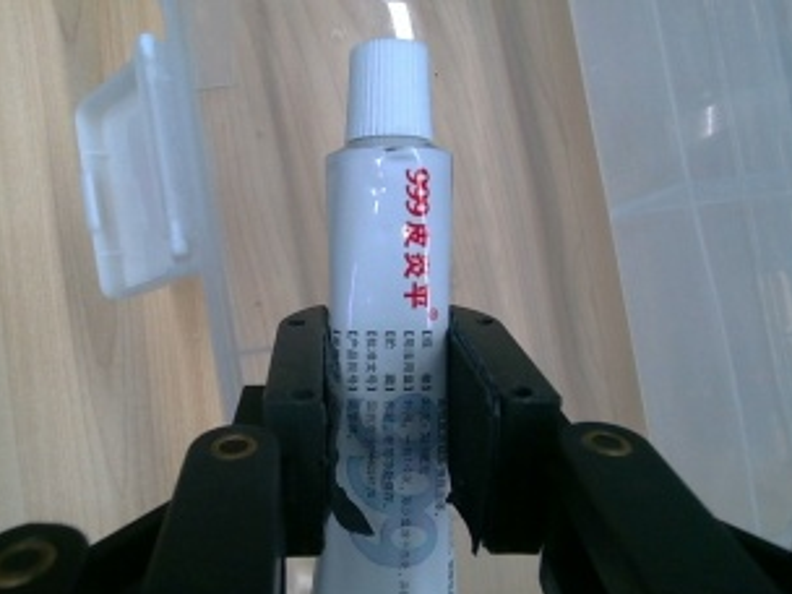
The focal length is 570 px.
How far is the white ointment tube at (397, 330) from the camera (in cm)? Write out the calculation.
Physical size ~ 1.9 cm
Edges: (332, 330), (446, 330)
Apparent size = 446 - 332 = 114 px
Depth = focal length * physical size / apparent size = 570 * 1.9 / 114 = 9.5 cm
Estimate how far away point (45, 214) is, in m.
0.237
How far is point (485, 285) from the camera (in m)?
0.267
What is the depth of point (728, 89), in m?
0.297
